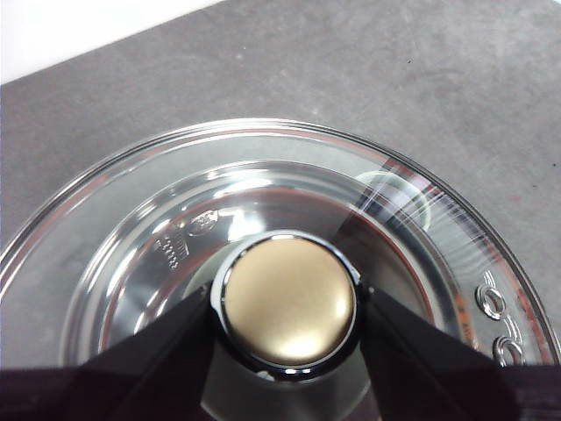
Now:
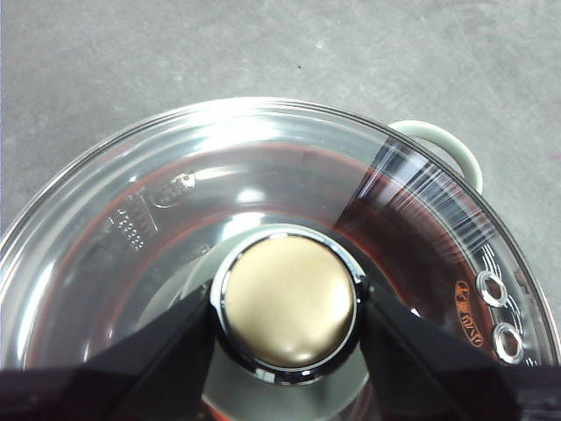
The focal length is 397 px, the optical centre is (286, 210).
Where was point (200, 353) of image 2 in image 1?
on the gripper
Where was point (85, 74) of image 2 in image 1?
[126, 138]
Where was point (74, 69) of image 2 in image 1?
[117, 135]
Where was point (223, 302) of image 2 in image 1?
moved
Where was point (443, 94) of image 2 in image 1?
[418, 149]
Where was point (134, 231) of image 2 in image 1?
[173, 253]
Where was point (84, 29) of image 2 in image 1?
[125, 103]
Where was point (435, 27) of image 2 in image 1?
[411, 94]
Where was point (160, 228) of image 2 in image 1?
[191, 252]
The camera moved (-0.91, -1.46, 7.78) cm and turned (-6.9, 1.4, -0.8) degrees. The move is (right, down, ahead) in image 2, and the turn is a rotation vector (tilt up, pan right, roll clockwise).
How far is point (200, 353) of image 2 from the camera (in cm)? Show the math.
Same point in image 1: it moves with the camera, so can't triangulate
Estimated depth ~ 11.4 cm
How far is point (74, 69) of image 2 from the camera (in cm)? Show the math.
Same point in image 1: (117, 135)
Lens distortion: small
With the camera's turn undone = (117, 135) rotated by (6.9, -1.4, 0.8) degrees = (101, 80)
Parallax in x = 101 - 74 = 27 px
Pixels from centre = 101 - 286 = -185 px
Depth = (focal length * move right - pixels from centre * move ahead) / parallax = (397 * (-0.91) - (-185) * 7.78) / 27 = (-361.27 - (-1439.3)) / 27 = 1078.03 / 27 = 39.9 cm
